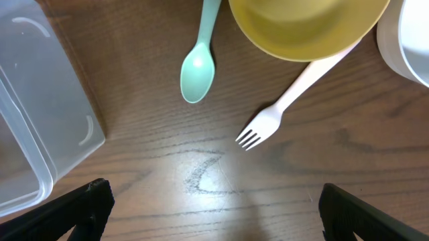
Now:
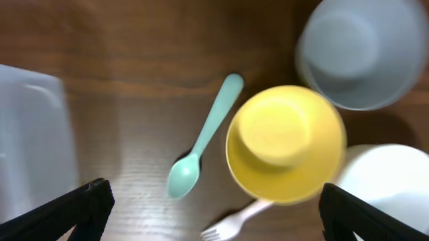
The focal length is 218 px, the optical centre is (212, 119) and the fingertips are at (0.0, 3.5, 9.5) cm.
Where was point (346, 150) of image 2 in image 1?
out of view
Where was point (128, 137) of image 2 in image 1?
[127, 48]
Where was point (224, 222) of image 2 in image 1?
[259, 118]
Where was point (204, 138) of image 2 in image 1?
[208, 21]
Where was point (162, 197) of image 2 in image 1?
[181, 109]
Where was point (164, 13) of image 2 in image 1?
out of view
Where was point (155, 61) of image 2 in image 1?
out of view
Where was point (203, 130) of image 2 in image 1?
[203, 14]
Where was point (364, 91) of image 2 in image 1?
out of view
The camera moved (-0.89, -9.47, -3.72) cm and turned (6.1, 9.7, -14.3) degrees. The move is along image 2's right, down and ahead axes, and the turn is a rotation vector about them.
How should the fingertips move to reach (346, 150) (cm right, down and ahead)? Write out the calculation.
Match in image 1: out of view, so can't triangulate
Depth by eye ~ 25.7 cm
Right of the camera ~ 16.0 cm
Down from the camera ~ 3.7 cm
Offset = (right, down, depth) - fingertips = (16.0, 3.7, 25.7) - (0.0, 3.5, 9.5) = (16.0, 0.2, 16.2) cm
Would the fingertips close on that exact spot? no
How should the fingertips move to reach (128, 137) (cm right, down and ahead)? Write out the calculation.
Match in image 1: (127, 48)
Lens distortion: small
Without the rotation = (127, 48) rotated by (-6.1, -9.7, 14.3) degrees = (104, 44)
Parallax in y = 44 - 137 = -93 px
Pixels from centre = 44 - 119 = -75 px
Depth = (focal length * move down - pixels from centre * move ahead) / parallax = (218 * (-9.47) - (-75) * (-3.72)) / (-93) = (-2064.46 - 279) / (-93) = -2343.46 / (-93) = 25.2 cm
Right of the camera = (x - centre x) * depth / focal length = (128 - 212) * 25.2 / 218 = -9.7 cm
Down from the camera = (y - centre y) * depth / focal length = (137 - 119) * 25.2 / 218 = 2.1 cm
Offset = (right, down, depth) - fingertips = (-9.7, 2.1, 25.2) - (0.0, 3.5, 9.5) = (-9.7, -1.4, 15.7) cm
Would the fingertips close on that exact spot? no
